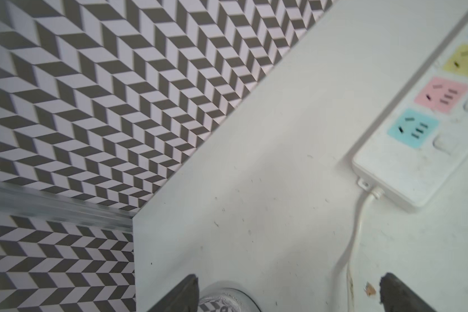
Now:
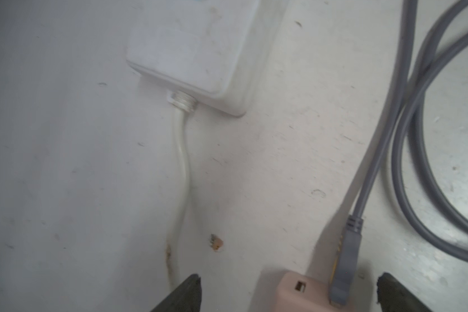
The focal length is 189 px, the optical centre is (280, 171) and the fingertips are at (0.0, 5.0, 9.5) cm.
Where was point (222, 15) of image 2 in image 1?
[431, 162]
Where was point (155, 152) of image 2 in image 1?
[336, 209]
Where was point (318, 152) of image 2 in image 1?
out of view
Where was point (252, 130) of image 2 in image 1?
[419, 225]
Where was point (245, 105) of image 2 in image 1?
[420, 209]
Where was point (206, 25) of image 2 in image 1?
[418, 164]
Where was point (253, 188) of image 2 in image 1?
[412, 265]
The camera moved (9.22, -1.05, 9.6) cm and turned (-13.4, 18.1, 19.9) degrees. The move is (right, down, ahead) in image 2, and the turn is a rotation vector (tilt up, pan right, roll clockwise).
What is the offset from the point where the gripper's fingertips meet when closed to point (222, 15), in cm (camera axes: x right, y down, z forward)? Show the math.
In image 1: (431, 162)
Lens distortion: small
Corrected for the turn = (431, 162) rotated by (13.4, -18.1, -19.9) degrees = (340, 85)
Parallax in x = 340 - 222 = 118 px
Pixels from centre = 340 - 280 = 60 px
Depth = (focal length × move right - pixels from centre × move ahead) / parallax = (189 × 9.22 - 60 × 9.6) / 118 = (1742.58 - 576) / 118 = 1166.58 / 118 = 9.9 cm
Right of the camera ≈ -3.1 cm
Down from the camera ≈ -7.8 cm
From the fingertips = (right, down, depth) - fingertips = (-3.1, -7.8, 9.9) - (0.0, 5.0, 9.5) = (-3.1, -12.8, 0.4) cm
Between the fingers? no
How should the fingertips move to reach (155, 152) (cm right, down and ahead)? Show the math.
In image 1: (336, 209)
Lens distortion: small
Corrected for the turn = (336, 209) rotated by (13.4, -18.1, -19.9) degrees = (277, 154)
Parallax in x = 277 - 155 = 122 px
Pixels from centre = 277 - 280 = -3 px
Depth = (focal length × move right - pixels from centre × move ahead) / parallax = (189 × 9.22 - (-3) × 9.6) / 122 = (1742.58 - (-28.8)) / 122 = 1771.38 / 122 = 14.5 cm
Right of the camera = (x - centre x) × depth / focal length = (155 - 280) × 14.5 / 189 = -9.6 cm
Down from the camera = (y - centre y) × depth / focal length = (152 - 171) × 14.5 / 189 = -1.5 cm
From the fingertips = (right, down, depth) - fingertips = (-9.6, -1.5, 14.5) - (0.0, 5.0, 9.5) = (-9.6, -6.5, 5.0) cm
Between the fingers? no
